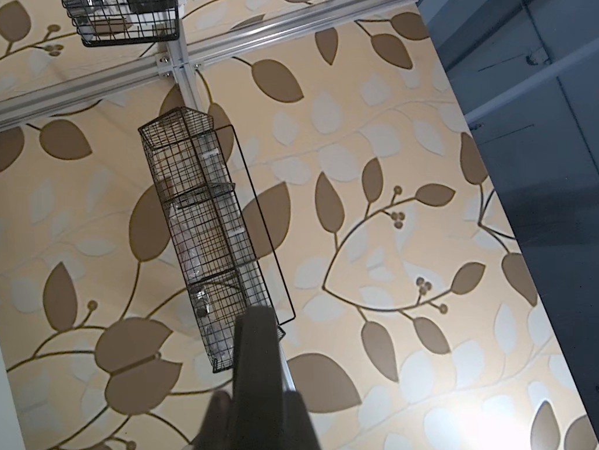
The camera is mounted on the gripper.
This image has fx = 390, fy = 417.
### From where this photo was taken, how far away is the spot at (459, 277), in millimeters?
806 mm

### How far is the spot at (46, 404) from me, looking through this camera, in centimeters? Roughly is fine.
64 cm

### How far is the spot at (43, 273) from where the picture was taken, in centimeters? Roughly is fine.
66 cm

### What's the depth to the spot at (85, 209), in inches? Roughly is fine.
27 in

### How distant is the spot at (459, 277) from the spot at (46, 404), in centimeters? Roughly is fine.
78 cm

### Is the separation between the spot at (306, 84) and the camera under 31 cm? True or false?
false

